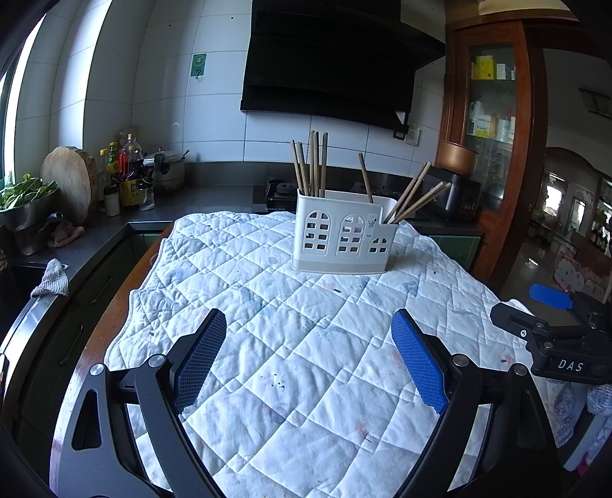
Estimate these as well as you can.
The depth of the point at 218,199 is 88.0 cm.
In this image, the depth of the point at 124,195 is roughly 67.1 cm.
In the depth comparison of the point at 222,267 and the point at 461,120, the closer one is the point at 222,267.
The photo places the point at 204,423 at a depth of 16.5 cm.
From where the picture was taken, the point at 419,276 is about 46.5 cm away.
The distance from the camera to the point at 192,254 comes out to 45.2 cm.
